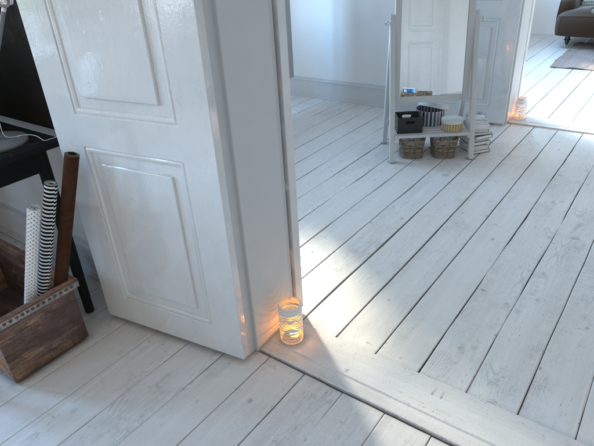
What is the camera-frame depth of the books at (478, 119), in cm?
347.4
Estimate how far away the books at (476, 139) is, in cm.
354.2
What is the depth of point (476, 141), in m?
3.536
